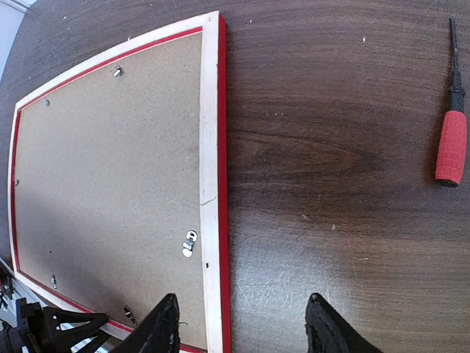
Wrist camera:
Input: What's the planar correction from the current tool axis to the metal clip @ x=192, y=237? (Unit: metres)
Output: 0.041 m to the left and 0.041 m down
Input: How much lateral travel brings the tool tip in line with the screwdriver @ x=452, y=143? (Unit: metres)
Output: 0.153 m to the right
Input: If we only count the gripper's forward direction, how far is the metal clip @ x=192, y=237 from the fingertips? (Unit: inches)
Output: about 4.0 in
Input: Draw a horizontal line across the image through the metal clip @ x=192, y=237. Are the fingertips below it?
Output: yes
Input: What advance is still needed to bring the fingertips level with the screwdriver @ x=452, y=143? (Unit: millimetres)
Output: about 69 mm
